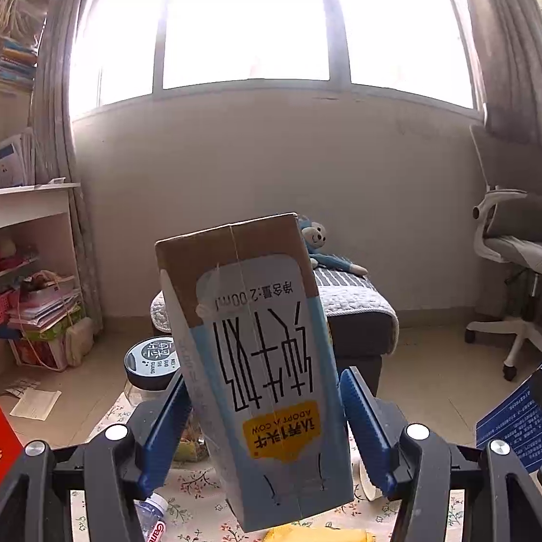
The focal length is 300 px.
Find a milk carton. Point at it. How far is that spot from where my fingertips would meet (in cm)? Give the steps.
Where the fingertips would meet: pixel (267, 378), depth ≈ 13.1 cm
Milk carton: pixel (259, 366), depth ≈ 9.3 cm
Ahead = object depth − fingertip depth = 9.3 − 13.1 = -3.8 cm
Right of the fingertips ≈ -0.2 cm
Down from the fingertips ≈ -1.4 cm
Distance = √(ahead² + right² + down²) = √((-3.8)² + (-0.2)² + (-1.4)²) = 4.1 cm
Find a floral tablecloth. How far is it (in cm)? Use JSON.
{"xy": [196, 526], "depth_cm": 27.5}
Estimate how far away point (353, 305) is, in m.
0.62
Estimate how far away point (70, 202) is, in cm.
102.9
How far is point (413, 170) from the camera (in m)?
1.09
